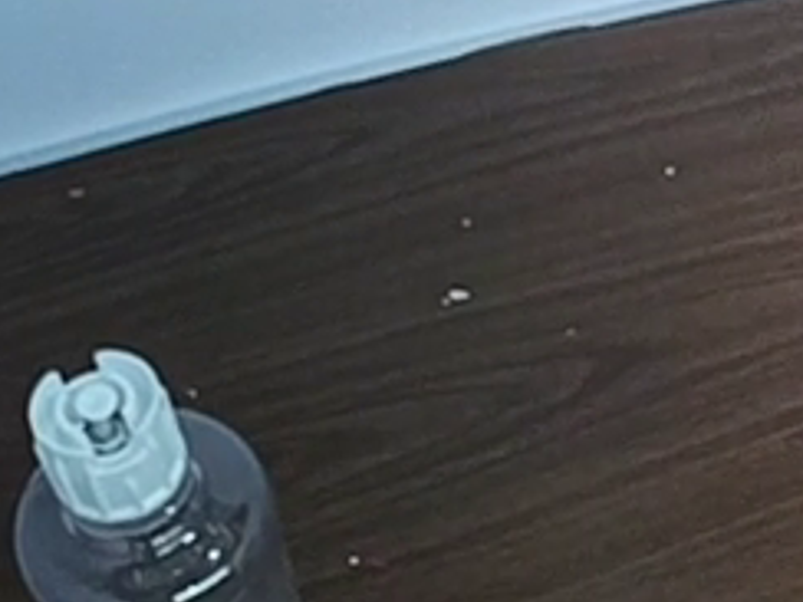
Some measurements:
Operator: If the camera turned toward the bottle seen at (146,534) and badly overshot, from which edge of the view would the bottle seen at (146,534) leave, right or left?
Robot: Right.
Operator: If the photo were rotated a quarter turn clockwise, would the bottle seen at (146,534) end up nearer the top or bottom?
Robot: Top.
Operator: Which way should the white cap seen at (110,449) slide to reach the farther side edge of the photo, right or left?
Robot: Right.
